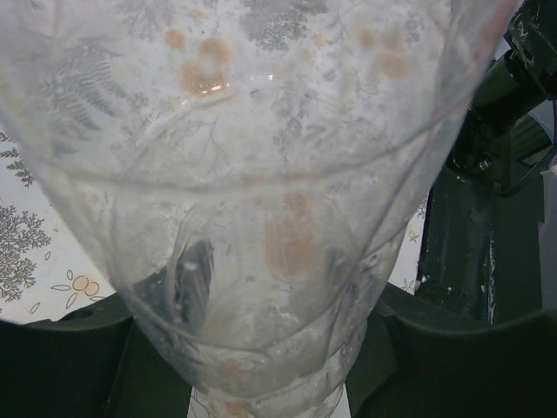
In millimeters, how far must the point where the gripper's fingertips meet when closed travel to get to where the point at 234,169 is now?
153

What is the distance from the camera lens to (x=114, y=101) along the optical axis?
0.28m

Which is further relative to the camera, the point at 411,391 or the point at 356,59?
the point at 356,59

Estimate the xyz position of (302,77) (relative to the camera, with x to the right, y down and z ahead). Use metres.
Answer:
(0.031, -0.137, 0.345)

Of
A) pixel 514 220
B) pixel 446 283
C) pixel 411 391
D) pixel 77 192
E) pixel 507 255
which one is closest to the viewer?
pixel 411 391

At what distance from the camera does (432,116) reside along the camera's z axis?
1.150 feet

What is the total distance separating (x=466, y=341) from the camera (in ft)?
0.14

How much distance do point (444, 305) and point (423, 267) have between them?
0.03m

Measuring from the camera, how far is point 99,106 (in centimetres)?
27.5

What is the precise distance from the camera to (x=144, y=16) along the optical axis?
32.2cm

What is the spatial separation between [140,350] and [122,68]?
0.941 feet

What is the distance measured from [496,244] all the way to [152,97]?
34.0 cm

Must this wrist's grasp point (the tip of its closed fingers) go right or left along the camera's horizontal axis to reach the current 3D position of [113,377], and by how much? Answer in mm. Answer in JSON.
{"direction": "left", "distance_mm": 27}

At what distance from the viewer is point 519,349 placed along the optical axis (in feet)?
0.12

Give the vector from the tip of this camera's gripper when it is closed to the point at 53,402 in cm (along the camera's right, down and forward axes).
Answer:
(-3.1, 1.0, -10.0)

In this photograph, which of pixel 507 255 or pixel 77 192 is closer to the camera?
pixel 77 192

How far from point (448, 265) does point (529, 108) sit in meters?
0.19

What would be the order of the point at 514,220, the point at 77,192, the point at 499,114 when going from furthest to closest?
the point at 499,114 → the point at 514,220 → the point at 77,192

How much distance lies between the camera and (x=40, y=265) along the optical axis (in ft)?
0.71

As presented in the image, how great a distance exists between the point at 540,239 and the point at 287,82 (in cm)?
29.6

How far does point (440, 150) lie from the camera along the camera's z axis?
1.121ft

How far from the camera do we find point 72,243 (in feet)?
0.74

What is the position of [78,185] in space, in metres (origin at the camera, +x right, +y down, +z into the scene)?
(-0.147, -0.021, 0.258)

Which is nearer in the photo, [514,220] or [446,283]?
[446,283]

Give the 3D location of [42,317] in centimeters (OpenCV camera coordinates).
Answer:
(-13.9, 6.4, 20.5)

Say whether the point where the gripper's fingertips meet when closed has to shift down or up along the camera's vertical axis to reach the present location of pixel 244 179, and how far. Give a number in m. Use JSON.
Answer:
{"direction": "up", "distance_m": 0.045}

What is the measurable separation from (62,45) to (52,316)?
224mm
